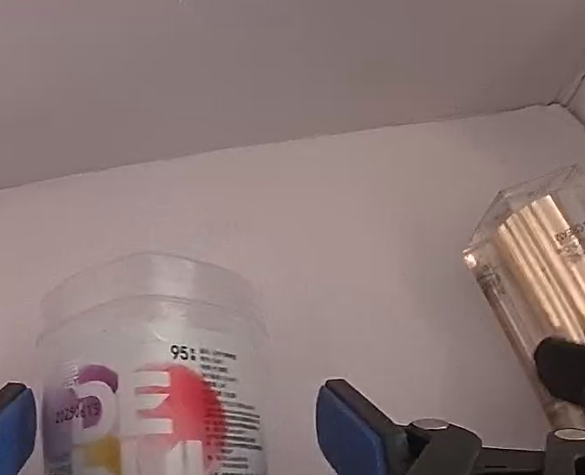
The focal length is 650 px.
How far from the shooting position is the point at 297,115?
0.233 metres

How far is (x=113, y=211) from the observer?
0.726ft

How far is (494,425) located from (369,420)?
10.5cm

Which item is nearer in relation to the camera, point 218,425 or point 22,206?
point 218,425

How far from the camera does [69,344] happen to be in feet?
0.484

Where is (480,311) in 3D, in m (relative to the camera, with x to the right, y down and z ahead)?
(0.067, 0.026, 0.222)

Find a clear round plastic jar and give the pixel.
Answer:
(155, 403)

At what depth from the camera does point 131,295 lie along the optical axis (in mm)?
150

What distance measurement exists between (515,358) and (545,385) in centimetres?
3.2

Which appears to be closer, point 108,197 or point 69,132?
point 69,132

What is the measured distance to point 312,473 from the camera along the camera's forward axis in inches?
7.32

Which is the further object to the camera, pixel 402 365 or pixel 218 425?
pixel 402 365

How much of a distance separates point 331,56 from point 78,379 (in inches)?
5.12

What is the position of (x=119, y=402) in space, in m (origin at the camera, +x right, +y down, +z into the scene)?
(-0.038, 0.037, 0.137)

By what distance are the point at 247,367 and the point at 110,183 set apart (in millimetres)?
101

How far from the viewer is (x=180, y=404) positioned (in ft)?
0.455

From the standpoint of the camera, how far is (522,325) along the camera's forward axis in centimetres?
20.8

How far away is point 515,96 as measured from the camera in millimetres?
263
